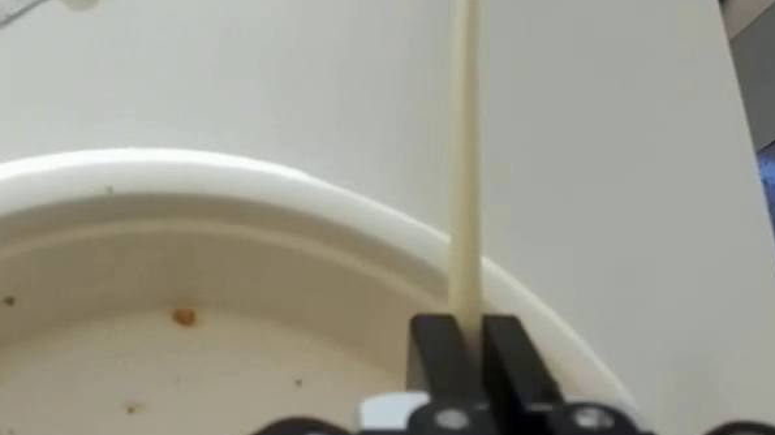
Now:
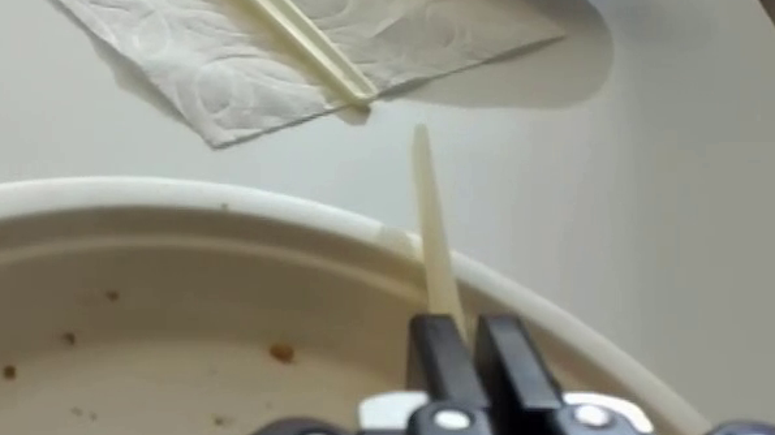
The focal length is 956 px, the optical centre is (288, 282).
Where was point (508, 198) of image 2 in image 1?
[264, 90]
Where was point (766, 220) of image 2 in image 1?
[570, 61]
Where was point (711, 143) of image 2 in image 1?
out of view
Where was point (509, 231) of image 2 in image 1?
[259, 139]
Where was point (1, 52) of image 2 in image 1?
out of view
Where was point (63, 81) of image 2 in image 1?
out of view
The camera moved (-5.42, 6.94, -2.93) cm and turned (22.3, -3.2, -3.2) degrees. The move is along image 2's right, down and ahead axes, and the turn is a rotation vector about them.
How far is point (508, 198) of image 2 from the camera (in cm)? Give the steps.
Same point in image 1: (264, 90)
Lens distortion: small
Corrected for the turn = (264, 90) rotated by (-22.3, 3.2, 3.2) degrees = (318, 467)
Parallax in y = 467 - 198 = 269 px
Pixels from centre = 467 - 282 = 185 px
Depth = (focal length × move down - pixels from centre × move ahead) / parallax = (956 × 6.94 - 185 × (-2.93)) / 269 = (6634.64 - (-542.05)) / 269 = 7176.69 / 269 = 26.7 cm
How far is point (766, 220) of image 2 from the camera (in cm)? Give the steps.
Same point in image 1: (570, 61)
Lens distortion: small
Corrected for the turn = (570, 61) rotated by (-22.3, 3.2, 3.2) degrees = (628, 455)
Parallax in y = 455 - 220 = 235 px
Pixels from centre = 455 - 282 = 173 px
Depth = (focal length × move down - pixels from centre × move ahead) / parallax = (956 × 6.94 - 173 × (-2.93)) / 235 = (6634.64 - (-506.89)) / 235 = 7141.53 / 235 = 30.4 cm
